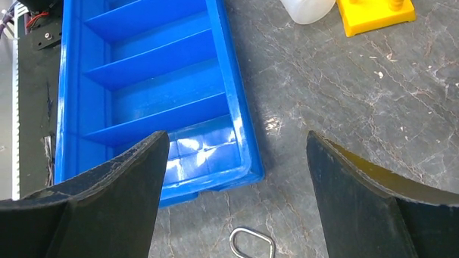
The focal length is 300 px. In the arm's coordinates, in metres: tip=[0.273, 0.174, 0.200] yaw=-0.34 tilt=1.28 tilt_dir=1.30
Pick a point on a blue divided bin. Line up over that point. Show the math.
Blue divided bin: pixel (148, 61)
Where the gripper would land: (278, 187)
Offset right in the picture ~ -0.146 m
Offset up in the picture ~ 0.150 m
Picture right, in the arm's axes = (cos(yaw), sin(yaw)) = (cos(-0.34), sin(-0.34)) = (0.943, -0.333)
Picture up, in the arm's axes = (-sin(yaw), cos(yaw)) = (0.333, 0.943)
Move = offset right * picture right + offset up * picture up = -0.146 * (0.943, -0.333) + 0.150 * (0.333, 0.943) = (-0.088, 0.190) m
New position = tip + move = (0.273, 0.174) + (-0.088, 0.190) = (0.185, 0.364) m
Length of the move = sqrt((-0.088)**2 + 0.190**2) = 0.209 m
Lined up before moving (within 0.02 m)? 0.209 >= 0.02, so no
